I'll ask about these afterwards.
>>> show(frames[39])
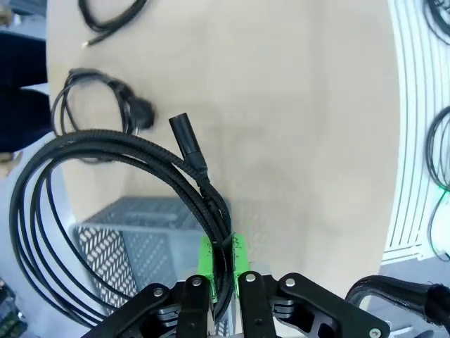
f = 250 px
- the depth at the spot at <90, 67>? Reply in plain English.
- The spot at <90, 67> is at a depth of 0.35 metres.
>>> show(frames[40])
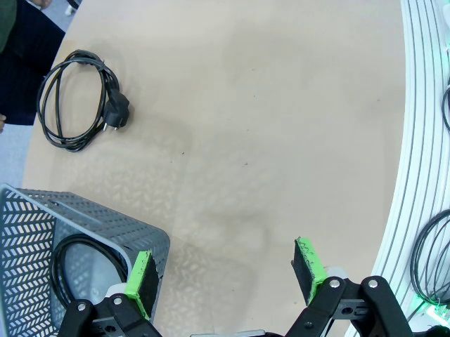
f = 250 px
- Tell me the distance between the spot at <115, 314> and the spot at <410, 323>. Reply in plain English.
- The 3D distance between the spot at <115, 314> and the spot at <410, 323> comes to 0.44 metres.
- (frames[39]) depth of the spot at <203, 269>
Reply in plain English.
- The photo places the spot at <203, 269> at a depth of 0.12 metres.
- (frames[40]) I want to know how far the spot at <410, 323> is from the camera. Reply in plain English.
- The estimated depth of the spot at <410, 323> from the camera is 0.29 metres.
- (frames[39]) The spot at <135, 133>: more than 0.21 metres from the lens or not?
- Yes
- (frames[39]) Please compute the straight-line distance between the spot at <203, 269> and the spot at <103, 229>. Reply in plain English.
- The real-world distance between the spot at <203, 269> and the spot at <103, 229> is approximately 0.33 metres.
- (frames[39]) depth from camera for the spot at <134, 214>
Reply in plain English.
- The spot at <134, 214> appears at a camera distance of 0.33 metres.
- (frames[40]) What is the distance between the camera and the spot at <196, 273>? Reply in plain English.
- From the look of it, the spot at <196, 273> is 0.33 metres from the camera.
